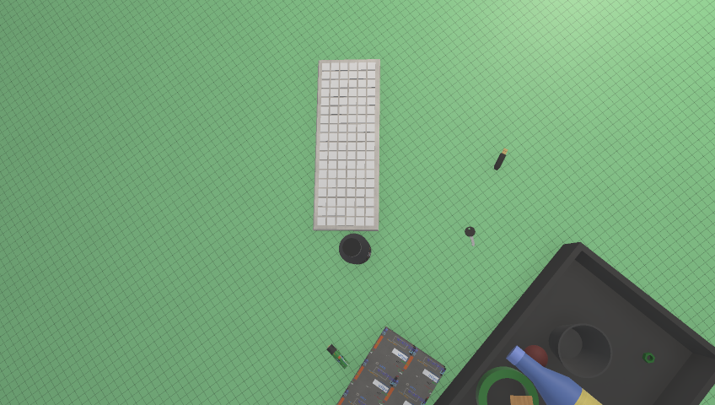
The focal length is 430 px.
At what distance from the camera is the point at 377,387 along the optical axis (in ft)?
2.611

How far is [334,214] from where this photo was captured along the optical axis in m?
0.852

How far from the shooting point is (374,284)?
843 millimetres

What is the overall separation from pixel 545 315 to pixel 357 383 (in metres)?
0.375

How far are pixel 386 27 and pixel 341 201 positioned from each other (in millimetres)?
389

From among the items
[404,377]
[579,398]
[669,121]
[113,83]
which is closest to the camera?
[579,398]

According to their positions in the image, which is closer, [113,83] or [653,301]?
[653,301]

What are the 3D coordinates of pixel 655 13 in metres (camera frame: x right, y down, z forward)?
(0.611, -0.386, 0.885)

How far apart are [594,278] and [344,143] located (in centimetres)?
54.4

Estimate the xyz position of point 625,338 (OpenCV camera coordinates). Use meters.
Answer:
(0.492, 0.250, 0.794)

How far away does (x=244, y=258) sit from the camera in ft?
2.851

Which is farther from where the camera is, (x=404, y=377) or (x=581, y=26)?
(x=581, y=26)

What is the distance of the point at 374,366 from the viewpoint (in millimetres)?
802

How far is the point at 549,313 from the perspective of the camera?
0.810m

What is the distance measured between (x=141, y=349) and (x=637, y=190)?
1.019m

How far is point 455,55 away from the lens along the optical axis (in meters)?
0.902

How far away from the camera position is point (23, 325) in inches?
34.64
